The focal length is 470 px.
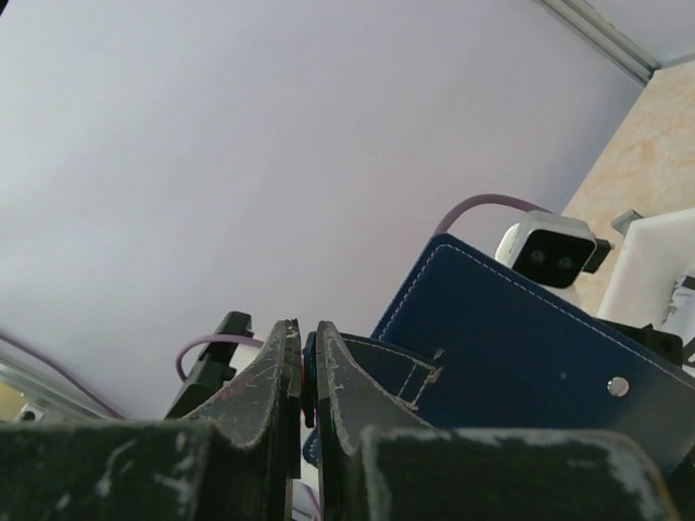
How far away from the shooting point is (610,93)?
852 millimetres

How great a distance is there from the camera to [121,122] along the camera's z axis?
725 millimetres

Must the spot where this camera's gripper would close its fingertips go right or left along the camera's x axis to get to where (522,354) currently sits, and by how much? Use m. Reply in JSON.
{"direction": "right", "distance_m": 0.073}

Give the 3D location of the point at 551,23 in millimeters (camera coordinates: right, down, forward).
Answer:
(346, -404, 816)

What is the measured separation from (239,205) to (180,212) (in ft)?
0.317

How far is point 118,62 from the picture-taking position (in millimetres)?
712

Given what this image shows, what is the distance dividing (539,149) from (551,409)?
2.518 feet

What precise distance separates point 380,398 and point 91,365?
2.741 ft

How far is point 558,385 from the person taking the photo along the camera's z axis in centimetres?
16.8

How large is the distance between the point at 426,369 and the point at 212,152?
67.2 centimetres

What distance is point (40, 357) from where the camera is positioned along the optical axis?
2.489 feet

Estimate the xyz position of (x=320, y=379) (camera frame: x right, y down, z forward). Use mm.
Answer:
(-6, 25, 98)

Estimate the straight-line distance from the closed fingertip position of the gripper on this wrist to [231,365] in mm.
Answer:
318

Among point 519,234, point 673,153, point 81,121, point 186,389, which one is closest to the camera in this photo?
point 519,234

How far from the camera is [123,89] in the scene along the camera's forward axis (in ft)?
2.357

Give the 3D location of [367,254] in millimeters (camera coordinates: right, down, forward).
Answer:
(34, -10, 824)

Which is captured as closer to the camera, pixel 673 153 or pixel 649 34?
pixel 673 153

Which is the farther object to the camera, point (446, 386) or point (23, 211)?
point (23, 211)

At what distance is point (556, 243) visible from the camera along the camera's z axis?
0.299m

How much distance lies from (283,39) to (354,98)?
5.73 inches

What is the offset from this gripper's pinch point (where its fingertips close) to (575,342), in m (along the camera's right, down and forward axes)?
(0.090, 0.007, 0.016)

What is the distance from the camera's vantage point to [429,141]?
81.2cm

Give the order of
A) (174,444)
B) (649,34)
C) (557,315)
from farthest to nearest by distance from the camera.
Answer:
(649,34) > (557,315) > (174,444)

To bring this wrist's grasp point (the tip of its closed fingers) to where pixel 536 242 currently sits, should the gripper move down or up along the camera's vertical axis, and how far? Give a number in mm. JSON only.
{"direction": "up", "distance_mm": 33}

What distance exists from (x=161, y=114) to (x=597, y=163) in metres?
0.717

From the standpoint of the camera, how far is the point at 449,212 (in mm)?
835

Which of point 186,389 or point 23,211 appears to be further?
point 23,211
